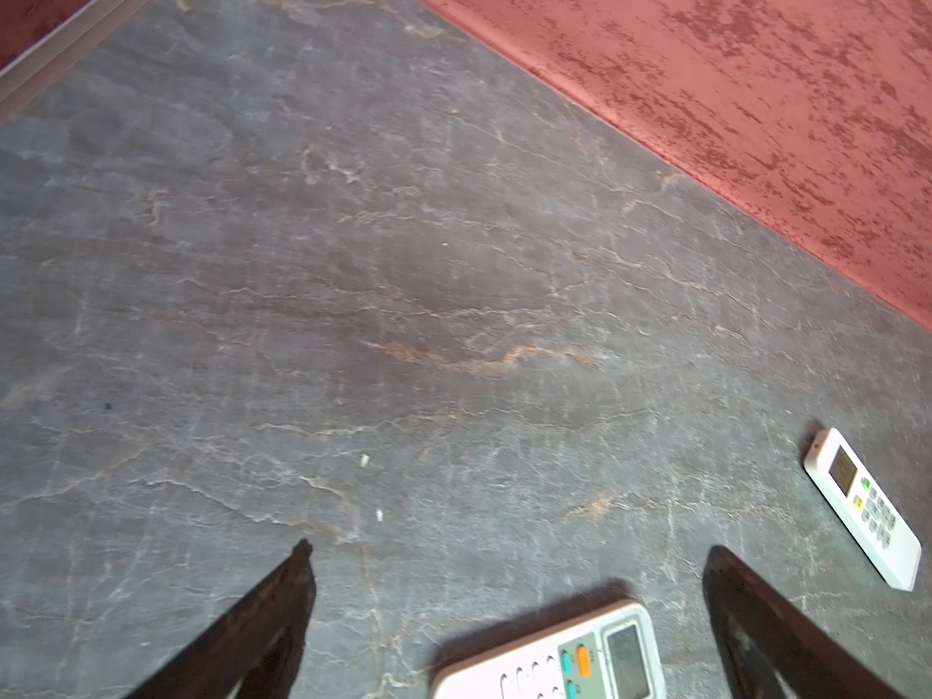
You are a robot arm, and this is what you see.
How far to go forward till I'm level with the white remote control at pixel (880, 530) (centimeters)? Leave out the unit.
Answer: 18.0
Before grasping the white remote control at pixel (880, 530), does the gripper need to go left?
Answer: Nope
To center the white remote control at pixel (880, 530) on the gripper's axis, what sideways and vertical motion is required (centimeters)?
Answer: right by 33.6, down by 20.6
